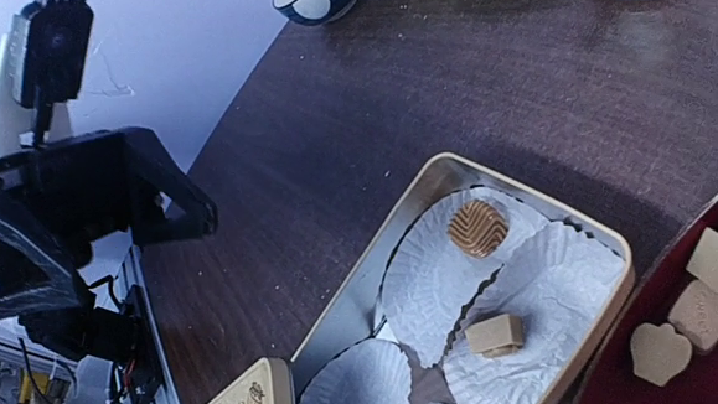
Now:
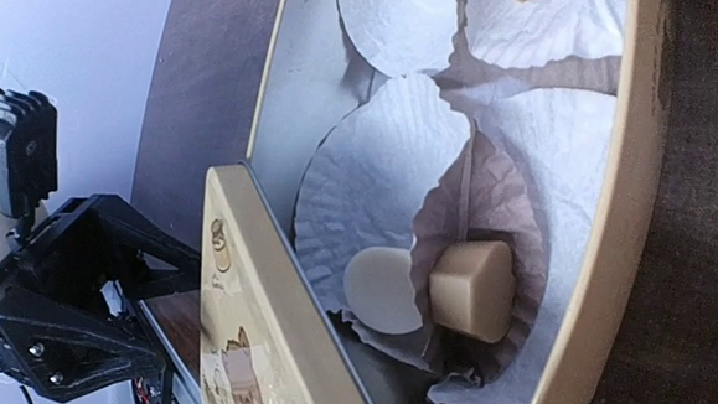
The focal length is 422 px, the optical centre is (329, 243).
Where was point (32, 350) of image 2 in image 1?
moved
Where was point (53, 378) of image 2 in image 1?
moved
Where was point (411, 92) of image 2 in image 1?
[400, 363]
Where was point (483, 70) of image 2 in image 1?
[442, 381]
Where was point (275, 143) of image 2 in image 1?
[309, 353]
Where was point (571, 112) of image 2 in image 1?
out of view
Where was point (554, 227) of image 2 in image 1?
out of view
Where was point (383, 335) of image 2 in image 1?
out of view
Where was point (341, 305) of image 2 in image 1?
out of view
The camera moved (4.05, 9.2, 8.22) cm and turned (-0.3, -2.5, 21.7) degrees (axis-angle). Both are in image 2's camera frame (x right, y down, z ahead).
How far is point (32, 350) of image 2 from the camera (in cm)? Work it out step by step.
Match in image 1: it moved, so can't triangulate
Depth ≈ 16.0 cm
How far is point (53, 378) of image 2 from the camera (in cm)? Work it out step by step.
Match in image 1: it moved, so can't triangulate
Depth ≈ 17.0 cm
